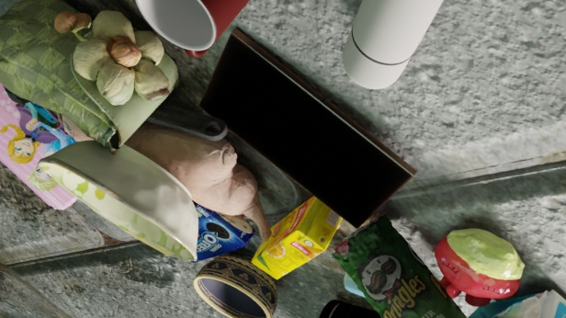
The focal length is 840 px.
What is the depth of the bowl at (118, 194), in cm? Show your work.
Edges: (40, 159), (196, 258)
Physical size ≈ 19.3 cm
Size in the image = √((196 - 40)² + (258 - 159)²) = 185 px
Depth = focal length · physical size / size in the image = 840 · 19.3 / 185 = 87.6 cm
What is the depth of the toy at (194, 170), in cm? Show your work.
Edges: (143, 124), (270, 232)
Physical size ≈ 19.0 cm
Size in the image = √((270 - 143)² + (232 - 124)²) = 167 px
Depth = focal length · physical size / size in the image = 840 · 19.0 / 167 = 95.6 cm
